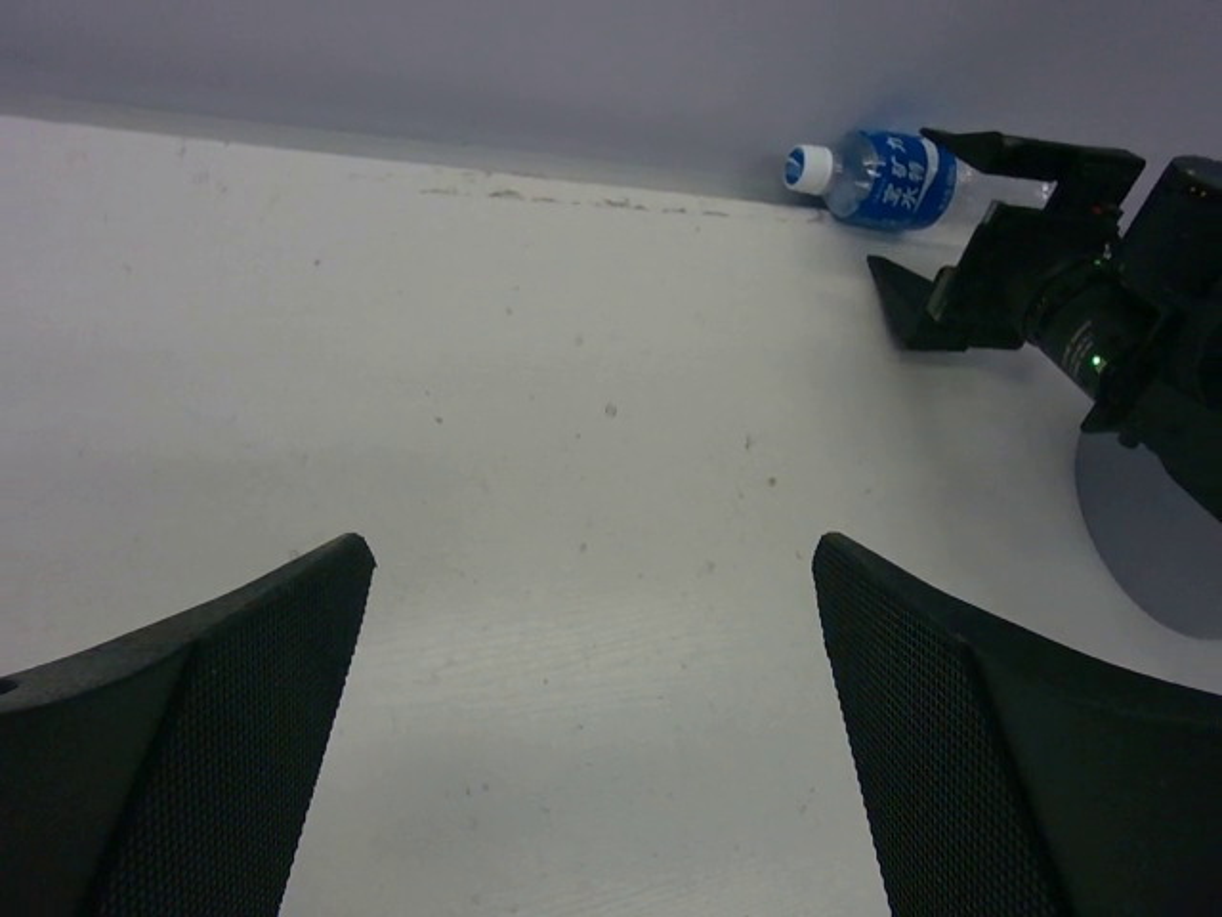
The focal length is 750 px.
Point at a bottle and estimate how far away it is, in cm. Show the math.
Pixel: (884, 180)
Opposite edges: (914, 228), (921, 137)
Size in pixels = √((921 - 914)² + (228 - 137)²) = 91 px
Actual size ≈ 6.1 cm
Depth = focal length · actual size / size in pixels = 750 · 6.1 / 91 = 50.3 cm
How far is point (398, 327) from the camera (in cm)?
40.5
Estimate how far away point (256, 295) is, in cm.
38.4
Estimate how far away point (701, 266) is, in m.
0.49
